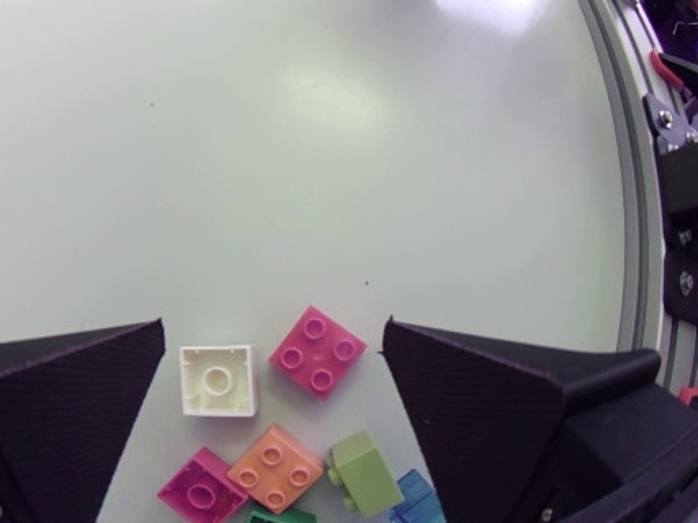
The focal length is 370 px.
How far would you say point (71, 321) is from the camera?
0.528 ft

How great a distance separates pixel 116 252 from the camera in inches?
6.76

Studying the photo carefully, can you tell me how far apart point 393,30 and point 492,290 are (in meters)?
0.18

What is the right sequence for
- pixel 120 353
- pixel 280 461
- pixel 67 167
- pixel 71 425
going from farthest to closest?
pixel 67 167 > pixel 280 461 > pixel 120 353 > pixel 71 425

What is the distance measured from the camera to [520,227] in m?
0.20

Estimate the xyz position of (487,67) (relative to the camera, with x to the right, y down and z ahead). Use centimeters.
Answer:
(10.4, -13.0, 22.3)

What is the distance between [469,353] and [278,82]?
191 millimetres

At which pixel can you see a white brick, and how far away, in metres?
(214,381), 0.152 metres

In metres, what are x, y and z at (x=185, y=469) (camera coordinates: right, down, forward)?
(-0.067, 0.096, 0.136)

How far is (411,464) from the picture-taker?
0.17m

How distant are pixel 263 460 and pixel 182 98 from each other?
0.20 m

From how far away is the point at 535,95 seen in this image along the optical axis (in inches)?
8.79

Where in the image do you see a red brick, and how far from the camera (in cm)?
(314, 348), 15.5 cm

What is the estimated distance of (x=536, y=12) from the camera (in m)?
0.25

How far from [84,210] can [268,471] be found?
17.4cm

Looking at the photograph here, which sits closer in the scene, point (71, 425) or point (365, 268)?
point (71, 425)

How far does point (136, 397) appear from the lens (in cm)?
8.8

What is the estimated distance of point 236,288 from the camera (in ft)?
0.58
